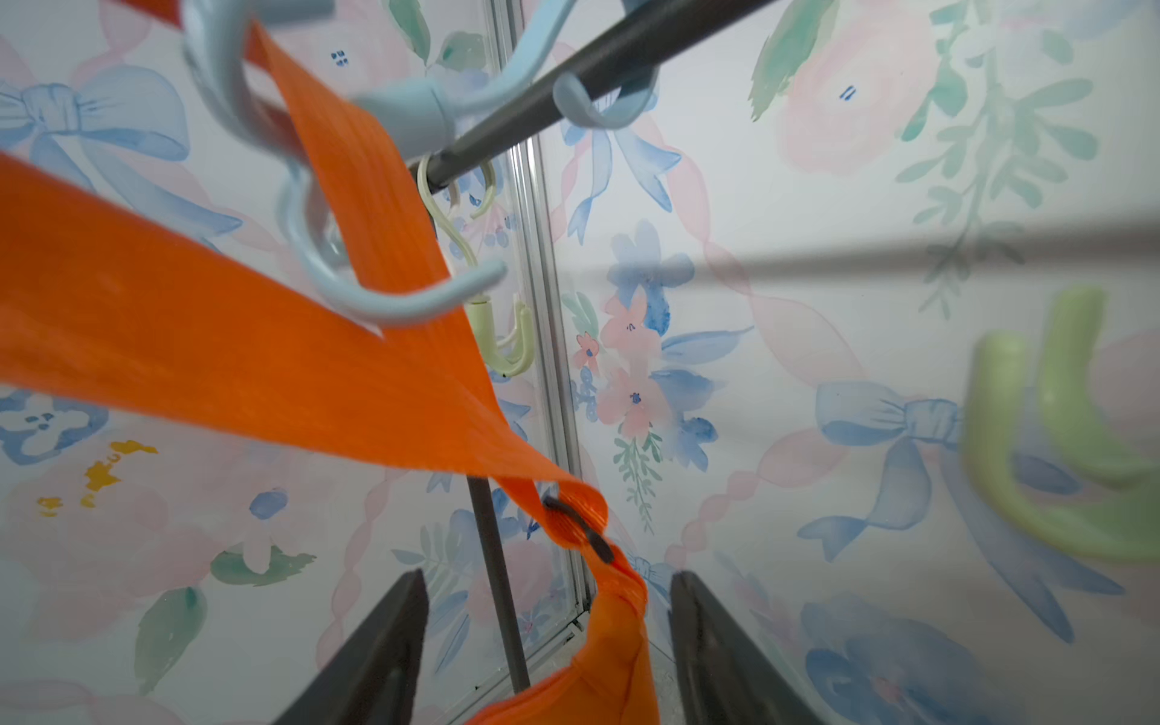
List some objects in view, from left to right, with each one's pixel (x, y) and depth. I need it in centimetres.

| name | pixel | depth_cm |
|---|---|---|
| dark metal rod | [487, 539] | 33.5 |
| dark metal rod | [655, 32] | 12.5 |

